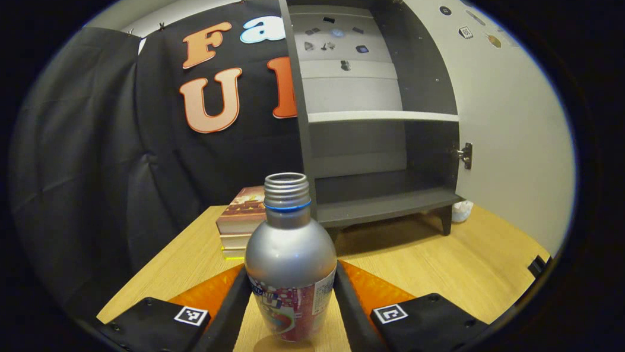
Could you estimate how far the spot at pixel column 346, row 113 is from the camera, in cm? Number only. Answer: 27.6
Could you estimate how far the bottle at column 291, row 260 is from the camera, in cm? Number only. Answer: 9.4
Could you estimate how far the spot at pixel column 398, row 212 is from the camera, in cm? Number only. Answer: 29.9
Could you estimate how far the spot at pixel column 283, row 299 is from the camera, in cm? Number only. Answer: 9.4
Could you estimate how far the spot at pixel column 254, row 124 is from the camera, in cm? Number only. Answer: 72.2
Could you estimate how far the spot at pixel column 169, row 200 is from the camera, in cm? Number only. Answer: 75.2
